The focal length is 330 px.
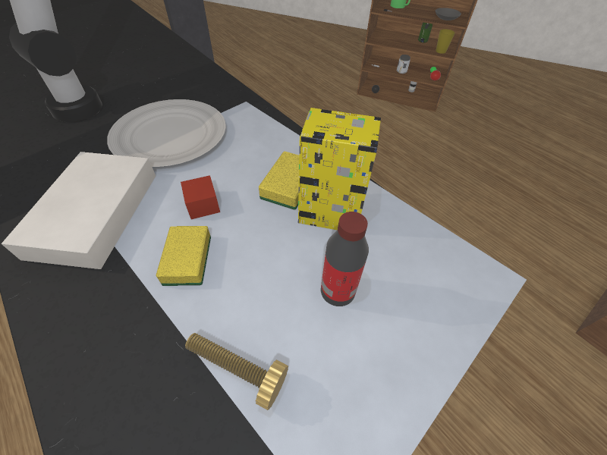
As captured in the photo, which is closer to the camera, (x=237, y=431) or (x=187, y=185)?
(x=237, y=431)

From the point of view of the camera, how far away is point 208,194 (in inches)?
20.10

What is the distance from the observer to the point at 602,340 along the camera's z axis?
1.207 meters

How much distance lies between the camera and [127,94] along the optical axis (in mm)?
761

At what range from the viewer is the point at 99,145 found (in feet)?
2.103

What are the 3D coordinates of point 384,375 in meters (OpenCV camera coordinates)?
(0.095, 0.175, 0.385)

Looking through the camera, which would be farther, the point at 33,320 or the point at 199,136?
the point at 199,136

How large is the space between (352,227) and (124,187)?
37.9cm

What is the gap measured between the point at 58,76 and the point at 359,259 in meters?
0.671

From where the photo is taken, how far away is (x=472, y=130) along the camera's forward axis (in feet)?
6.980

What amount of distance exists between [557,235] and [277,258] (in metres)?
1.689

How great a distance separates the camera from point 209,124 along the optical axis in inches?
26.61

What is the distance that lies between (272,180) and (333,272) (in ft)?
0.749

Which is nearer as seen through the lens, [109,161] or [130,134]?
[109,161]

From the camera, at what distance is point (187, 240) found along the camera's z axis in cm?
46.6

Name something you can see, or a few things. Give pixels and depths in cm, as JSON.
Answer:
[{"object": "plate", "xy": [167, 132], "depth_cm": 66.5}, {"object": "box", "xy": [83, 211], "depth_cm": 47.7}, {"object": "bottle", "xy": [344, 259], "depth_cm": 35.5}, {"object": "block", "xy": [199, 197], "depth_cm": 50.6}]

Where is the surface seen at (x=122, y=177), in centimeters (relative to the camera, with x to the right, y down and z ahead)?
(-29.1, -8.1, 52.5)

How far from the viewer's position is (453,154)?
1.969 meters
